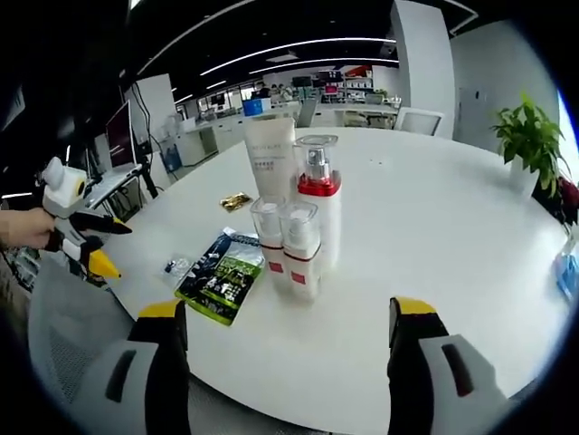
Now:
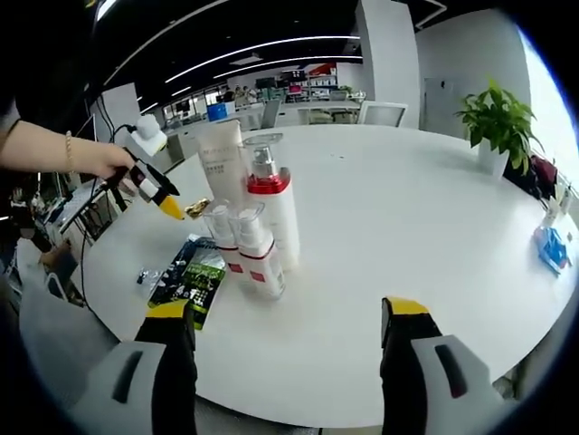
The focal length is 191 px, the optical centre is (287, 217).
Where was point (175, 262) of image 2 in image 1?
[208, 254]
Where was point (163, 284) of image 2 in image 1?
[193, 275]
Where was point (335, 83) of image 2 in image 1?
[370, 86]
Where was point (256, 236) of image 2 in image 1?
[305, 238]
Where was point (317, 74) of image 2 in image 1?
[352, 76]
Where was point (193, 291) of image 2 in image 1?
[224, 285]
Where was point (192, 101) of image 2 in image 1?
[227, 95]
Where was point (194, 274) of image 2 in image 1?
[228, 268]
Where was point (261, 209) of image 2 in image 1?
[315, 212]
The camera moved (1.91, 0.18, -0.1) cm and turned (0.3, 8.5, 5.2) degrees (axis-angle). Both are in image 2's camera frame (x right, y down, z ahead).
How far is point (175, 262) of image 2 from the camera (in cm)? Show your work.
Same point in image 1: (208, 254)
Lens distortion: too large to triangulate
Estimated depth ≈ 27.1 cm
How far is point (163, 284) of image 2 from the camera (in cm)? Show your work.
Same point in image 1: (193, 275)
Lens distortion: too large to triangulate
Estimated depth ≈ 23.7 cm
